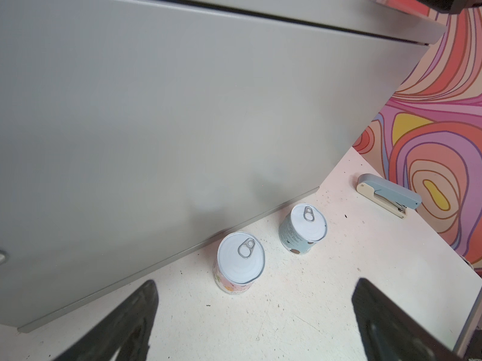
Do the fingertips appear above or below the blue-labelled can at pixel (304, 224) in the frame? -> In the frame, the fingertips are below the blue-labelled can at pixel (304, 224).
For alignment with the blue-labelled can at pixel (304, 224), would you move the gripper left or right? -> Easy: right.
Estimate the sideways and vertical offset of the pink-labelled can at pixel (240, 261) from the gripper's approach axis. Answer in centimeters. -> It's 2.0 centimeters to the left and 15.3 centimeters down.
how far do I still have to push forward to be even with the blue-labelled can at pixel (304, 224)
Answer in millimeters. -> 235 millimeters.
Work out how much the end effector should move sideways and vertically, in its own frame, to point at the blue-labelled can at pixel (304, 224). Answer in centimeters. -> Aligning the claw with the blue-labelled can at pixel (304, 224) in the gripper's own frame takes 9.5 centimeters to the right and 15.4 centimeters down.
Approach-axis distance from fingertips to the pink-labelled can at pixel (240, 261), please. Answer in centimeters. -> That'd be 15.6 centimeters.
